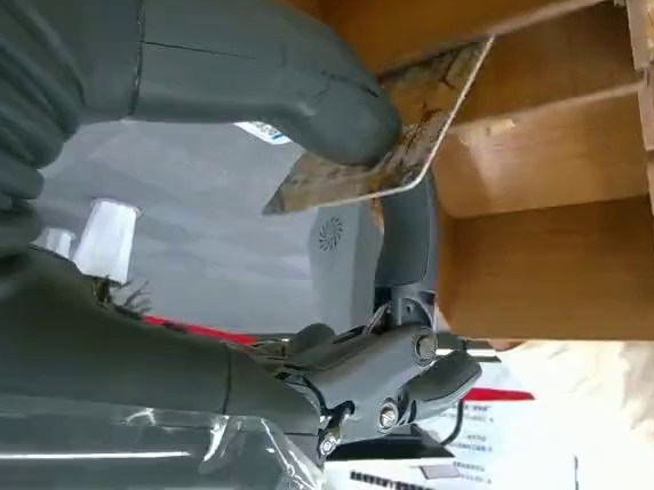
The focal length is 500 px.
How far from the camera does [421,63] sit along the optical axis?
0.14 meters

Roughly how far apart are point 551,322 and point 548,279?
0.065ft

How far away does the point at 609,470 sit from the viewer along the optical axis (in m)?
0.56

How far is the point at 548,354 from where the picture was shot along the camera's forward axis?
53.8 centimetres

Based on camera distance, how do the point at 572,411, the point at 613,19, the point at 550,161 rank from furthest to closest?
1. the point at 572,411
2. the point at 550,161
3. the point at 613,19

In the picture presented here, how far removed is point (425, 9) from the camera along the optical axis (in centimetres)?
13.7

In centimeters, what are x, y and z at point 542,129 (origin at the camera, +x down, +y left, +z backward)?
(-4.6, -8.5, -18.8)

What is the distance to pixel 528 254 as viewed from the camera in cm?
21.9

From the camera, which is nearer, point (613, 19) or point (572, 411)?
point (613, 19)

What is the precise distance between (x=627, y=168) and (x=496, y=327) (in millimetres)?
87

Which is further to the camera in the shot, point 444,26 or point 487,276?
point 487,276

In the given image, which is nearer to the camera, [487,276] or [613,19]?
[613,19]

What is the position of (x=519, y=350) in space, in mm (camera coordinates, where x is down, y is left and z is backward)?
(120, -220, -543)

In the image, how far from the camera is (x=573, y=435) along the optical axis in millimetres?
572

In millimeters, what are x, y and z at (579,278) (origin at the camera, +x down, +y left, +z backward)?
(14, -108, -201)

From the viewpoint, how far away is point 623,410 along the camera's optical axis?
53.6 centimetres

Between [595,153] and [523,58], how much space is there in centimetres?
7.1

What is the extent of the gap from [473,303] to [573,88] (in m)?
0.12

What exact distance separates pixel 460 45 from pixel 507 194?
0.11 m

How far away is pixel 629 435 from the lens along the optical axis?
0.53m

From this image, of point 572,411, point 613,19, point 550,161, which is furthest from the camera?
point 572,411

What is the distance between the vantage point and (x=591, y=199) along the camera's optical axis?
0.21 metres

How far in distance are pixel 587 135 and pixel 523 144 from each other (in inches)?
0.98
